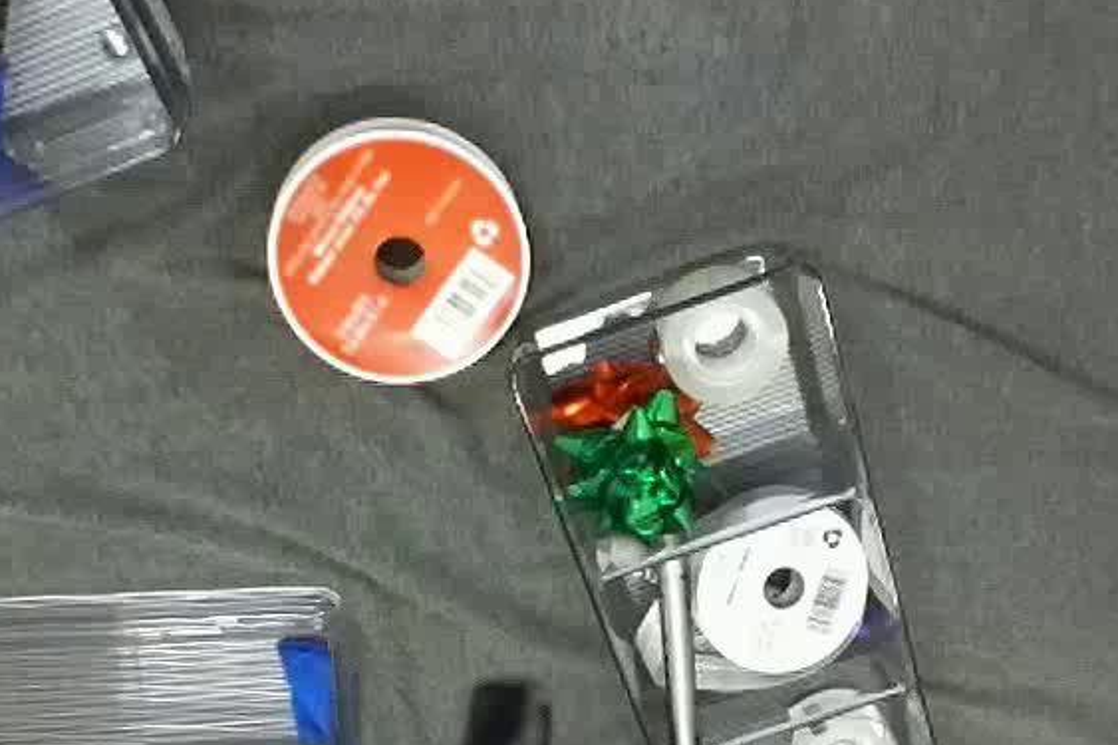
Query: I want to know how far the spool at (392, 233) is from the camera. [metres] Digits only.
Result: 0.557
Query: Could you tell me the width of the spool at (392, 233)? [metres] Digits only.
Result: 0.099
